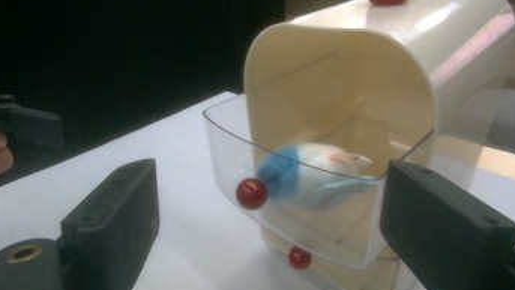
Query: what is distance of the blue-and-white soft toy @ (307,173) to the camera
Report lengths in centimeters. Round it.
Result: 15 cm
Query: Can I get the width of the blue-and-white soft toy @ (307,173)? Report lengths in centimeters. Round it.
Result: 4 cm
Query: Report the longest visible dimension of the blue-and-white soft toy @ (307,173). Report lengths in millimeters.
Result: 55 mm
